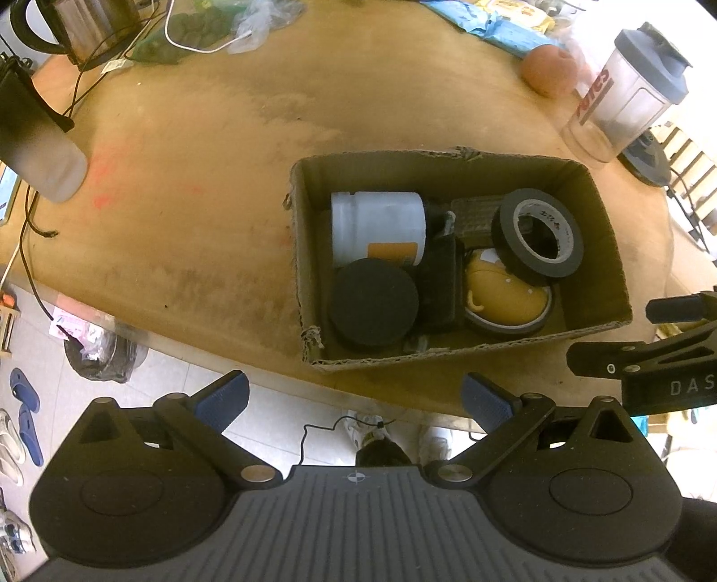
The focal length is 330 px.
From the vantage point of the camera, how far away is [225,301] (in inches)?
9.87

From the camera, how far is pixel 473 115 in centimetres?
31.0

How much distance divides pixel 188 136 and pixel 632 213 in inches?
20.57

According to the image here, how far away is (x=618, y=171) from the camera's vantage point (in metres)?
0.309

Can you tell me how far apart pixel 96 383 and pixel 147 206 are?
101.5cm

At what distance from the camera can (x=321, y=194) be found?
23.0 centimetres

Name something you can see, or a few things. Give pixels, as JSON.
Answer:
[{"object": "kettle", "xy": [85, 27]}]

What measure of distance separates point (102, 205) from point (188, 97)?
0.162 meters

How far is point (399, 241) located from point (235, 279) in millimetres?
134

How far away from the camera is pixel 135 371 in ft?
2.977

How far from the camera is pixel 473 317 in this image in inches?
8.40

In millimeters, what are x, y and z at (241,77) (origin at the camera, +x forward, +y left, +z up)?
(315, 137, 264)

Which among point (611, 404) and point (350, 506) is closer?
point (350, 506)

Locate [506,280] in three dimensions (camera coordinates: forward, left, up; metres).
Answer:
(0.211, -0.102, 0.013)

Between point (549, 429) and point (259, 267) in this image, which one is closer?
point (549, 429)

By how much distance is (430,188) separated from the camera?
24.4cm

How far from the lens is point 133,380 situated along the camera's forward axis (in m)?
0.899

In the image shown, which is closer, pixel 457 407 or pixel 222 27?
pixel 457 407
